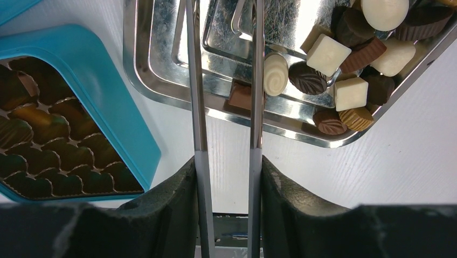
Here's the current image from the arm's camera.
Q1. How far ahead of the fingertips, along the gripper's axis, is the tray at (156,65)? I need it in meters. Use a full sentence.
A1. In the gripper's forward direction, the gap from the tips to the tray at (156,65) measures 0.110 meters.

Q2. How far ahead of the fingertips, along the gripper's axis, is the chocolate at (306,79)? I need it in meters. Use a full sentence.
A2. In the gripper's forward direction, the gap from the tips to the chocolate at (306,79) measures 0.088 meters.

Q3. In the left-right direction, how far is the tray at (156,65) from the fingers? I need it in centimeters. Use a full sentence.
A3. The TCP must translate sideways to align with the tray at (156,65), by 7.0 centimeters to the left.

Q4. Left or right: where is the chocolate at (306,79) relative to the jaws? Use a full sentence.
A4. With respect to the fingers, the chocolate at (306,79) is located on the right.

